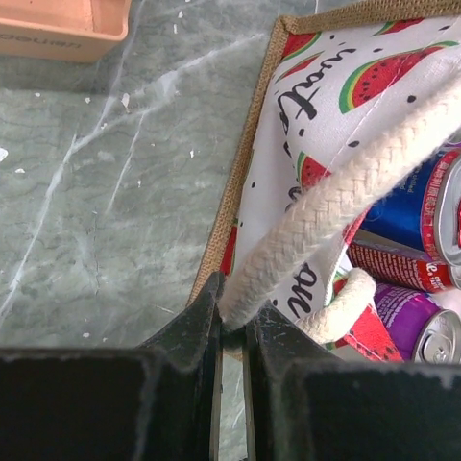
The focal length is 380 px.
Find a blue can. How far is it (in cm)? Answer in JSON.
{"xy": [436, 213], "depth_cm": 15.0}
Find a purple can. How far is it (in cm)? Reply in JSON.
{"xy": [425, 331], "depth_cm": 19.5}
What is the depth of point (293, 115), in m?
0.188
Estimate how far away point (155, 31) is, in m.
0.207
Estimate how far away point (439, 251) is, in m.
0.158
